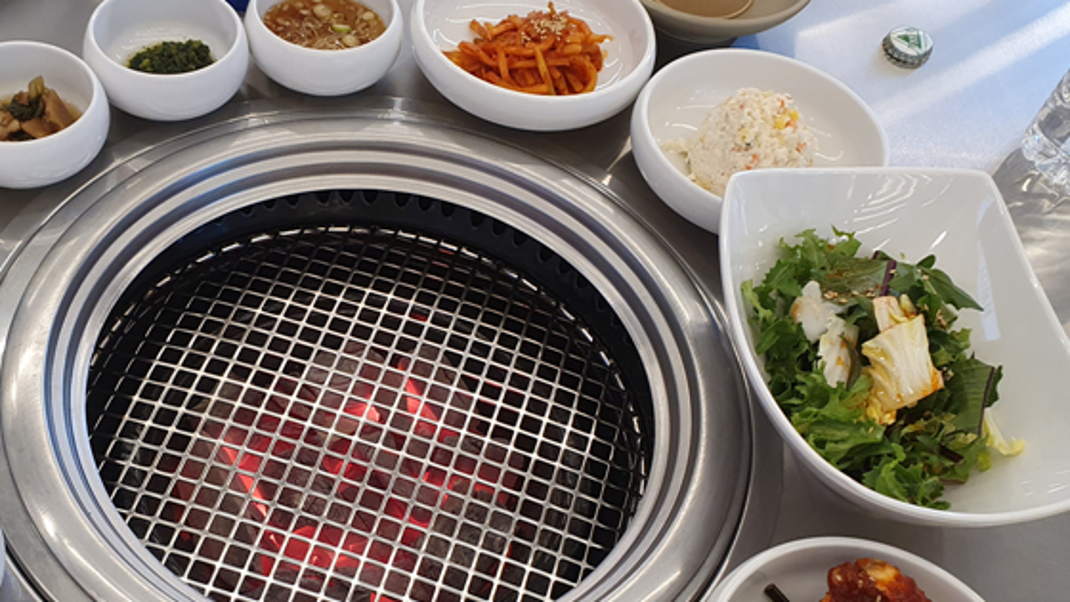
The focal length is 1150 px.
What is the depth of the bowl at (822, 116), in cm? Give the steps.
Opposite edges: (643, 179), (856, 94)
Actual span ≈ 12.6 cm
Apparent span = √((856 − 643)² + (179 − 94)²) = 229 px
Depth = focal length × actual span ÷ apparent span = 1150 × 12.6 ÷ 229 = 63.3 cm
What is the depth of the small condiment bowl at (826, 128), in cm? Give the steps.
Opposite edges: (643, 178), (855, 93)
Actual span ≈ 12.6 cm
Apparent span = √((855 − 643)² + (178 − 93)²) = 228 px
Depth = focal length × actual span ÷ apparent span = 1150 × 12.6 ÷ 228 = 63.6 cm
